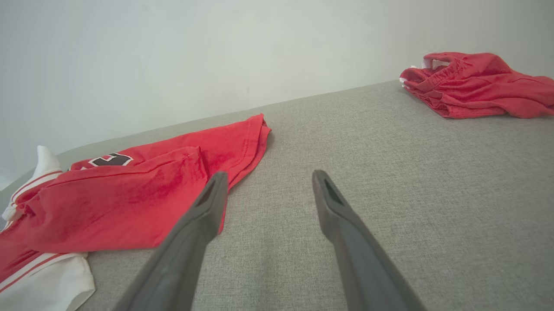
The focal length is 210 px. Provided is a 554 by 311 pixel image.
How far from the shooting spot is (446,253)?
0.138m

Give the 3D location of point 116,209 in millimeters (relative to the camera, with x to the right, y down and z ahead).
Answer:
(-165, 55, 209)

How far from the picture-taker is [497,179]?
0.574 feet

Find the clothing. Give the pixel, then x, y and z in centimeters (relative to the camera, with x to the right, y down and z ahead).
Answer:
[476, 84], at (25.2, -9.0, 26.0)

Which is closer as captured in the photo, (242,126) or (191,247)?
(191,247)

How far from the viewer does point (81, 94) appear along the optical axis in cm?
63.6

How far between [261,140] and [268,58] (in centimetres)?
38.7

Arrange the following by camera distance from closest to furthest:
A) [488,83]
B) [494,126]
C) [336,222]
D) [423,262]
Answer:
[336,222] → [423,262] → [494,126] → [488,83]

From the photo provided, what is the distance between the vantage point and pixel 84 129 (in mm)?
693

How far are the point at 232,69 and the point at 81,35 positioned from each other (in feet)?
1.349

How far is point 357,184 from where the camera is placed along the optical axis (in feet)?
0.665

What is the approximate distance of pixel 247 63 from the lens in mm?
583

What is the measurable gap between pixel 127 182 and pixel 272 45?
48.5 centimetres

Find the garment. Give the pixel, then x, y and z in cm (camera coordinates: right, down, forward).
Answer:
[130,198], at (-15.3, 4.5, 21.6)

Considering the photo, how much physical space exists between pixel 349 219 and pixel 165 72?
674mm

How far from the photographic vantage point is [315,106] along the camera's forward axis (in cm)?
38.1

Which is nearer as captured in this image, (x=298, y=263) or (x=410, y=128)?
(x=298, y=263)

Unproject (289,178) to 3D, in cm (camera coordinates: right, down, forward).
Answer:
(1.4, 2.5, 22.7)

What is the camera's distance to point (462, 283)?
12.2 centimetres
